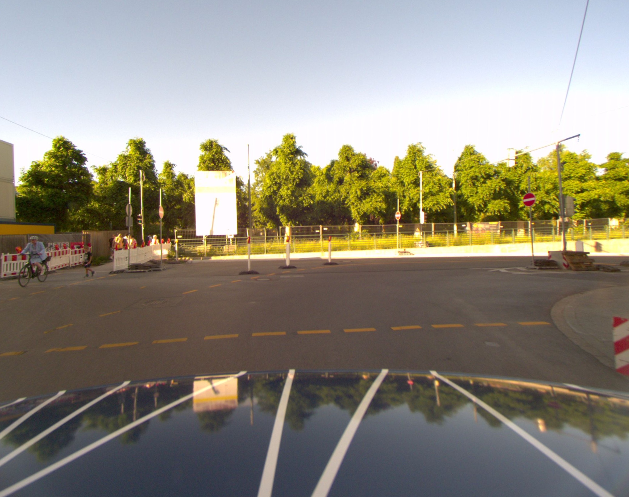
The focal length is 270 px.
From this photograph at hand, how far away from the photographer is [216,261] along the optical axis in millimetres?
17593

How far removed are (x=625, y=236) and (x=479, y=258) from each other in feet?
63.8

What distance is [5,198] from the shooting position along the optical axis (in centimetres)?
1776

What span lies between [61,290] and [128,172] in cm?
1743

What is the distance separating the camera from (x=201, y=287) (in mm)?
8750

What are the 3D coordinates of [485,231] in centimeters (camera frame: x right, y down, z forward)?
(1337, -142, 2303)

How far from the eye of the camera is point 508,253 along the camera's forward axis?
23.3m

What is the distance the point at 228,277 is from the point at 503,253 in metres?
22.0

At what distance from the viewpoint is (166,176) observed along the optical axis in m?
29.8

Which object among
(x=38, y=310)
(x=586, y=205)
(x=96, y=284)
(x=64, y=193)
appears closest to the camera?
(x=38, y=310)

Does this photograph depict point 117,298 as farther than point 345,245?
No

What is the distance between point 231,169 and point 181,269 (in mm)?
14083

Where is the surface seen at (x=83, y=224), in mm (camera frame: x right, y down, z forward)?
(-31895, -3243, 35080)

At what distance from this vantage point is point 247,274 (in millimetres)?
11203

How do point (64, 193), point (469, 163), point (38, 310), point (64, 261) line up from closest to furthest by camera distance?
point (38, 310) < point (64, 261) < point (64, 193) < point (469, 163)

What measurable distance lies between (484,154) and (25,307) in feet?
124

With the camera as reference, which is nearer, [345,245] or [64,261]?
[64,261]

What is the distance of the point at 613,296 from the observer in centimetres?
777

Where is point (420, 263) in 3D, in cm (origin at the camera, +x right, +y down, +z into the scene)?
(627, 83, 1725)

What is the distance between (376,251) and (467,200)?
1884 centimetres

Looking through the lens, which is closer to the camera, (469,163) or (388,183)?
(469,163)

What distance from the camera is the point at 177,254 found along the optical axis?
1660cm

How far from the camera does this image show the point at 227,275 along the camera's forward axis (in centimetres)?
1146
